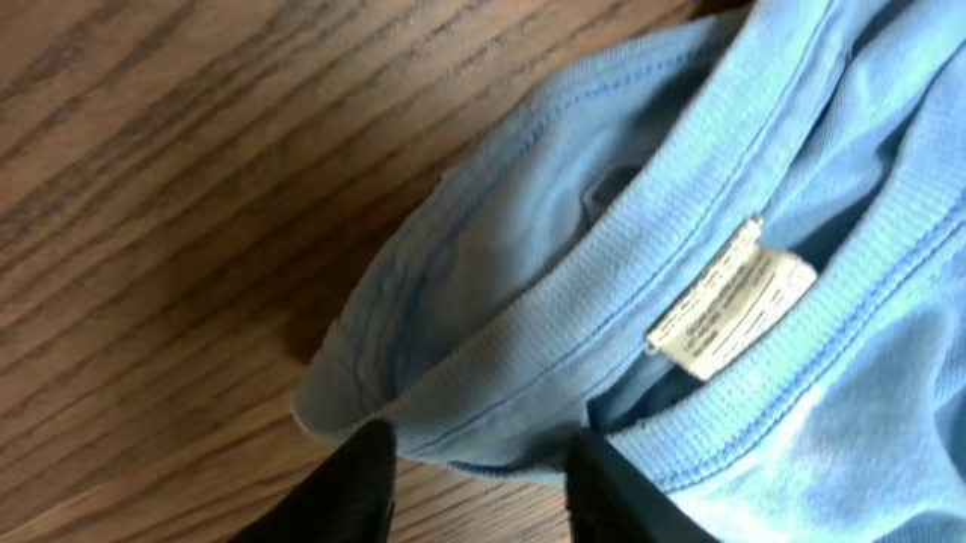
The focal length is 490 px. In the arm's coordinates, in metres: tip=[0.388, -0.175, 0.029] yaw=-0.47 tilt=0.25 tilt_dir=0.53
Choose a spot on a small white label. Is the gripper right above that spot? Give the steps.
Small white label: pixel (756, 279)
Where the gripper would land: (478, 440)
Offset right in the picture ≈ 0.052 m
Offset up in the picture ≈ 0.032 m
Picture right, in the arm's axes = (cos(yaw), sin(yaw)) = (cos(-0.47), sin(-0.47)) = (0.892, -0.453)
Picture up, in the arm's axes = (-sin(yaw), cos(yaw)) = (0.453, 0.892)
Move = offset right × picture right + offset up × picture up = 0.052 × (0.892, -0.453) + 0.032 × (0.453, 0.892) = (0.061, 0.005) m
New position = tip + move = (0.388, -0.175) + (0.061, 0.005) = (0.449, -0.170) m
Distance to move = √(0.061² + 0.005²) = 0.061 m
Lined up (within 0.02 m)? 0.061 ≥ 0.02, so no
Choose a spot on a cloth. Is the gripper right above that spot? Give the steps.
Cloth: pixel (776, 112)
Where the gripper would land: (478, 440)
Offset right in the picture ≈ 0.057 m
Offset up in the picture ≈ 0.063 m
Picture right, in the arm's axes = (cos(yaw), sin(yaw)) = (cos(-0.47), sin(-0.47)) = (0.892, -0.453)
Picture up, in the arm's axes = (-sin(yaw), cos(yaw)) = (0.453, 0.892)
Move = offset right × picture right + offset up × picture up = 0.057 × (0.892, -0.453) + 0.063 × (0.453, 0.892) = (0.079, 0.030) m
New position = tip + move = (0.388, -0.175) + (0.079, 0.030) = (0.467, -0.145) m
Distance to move = √(0.079² + 0.030²) = 0.085 m
Lined up (within 0.02 m)? 0.085 ≥ 0.02, so no
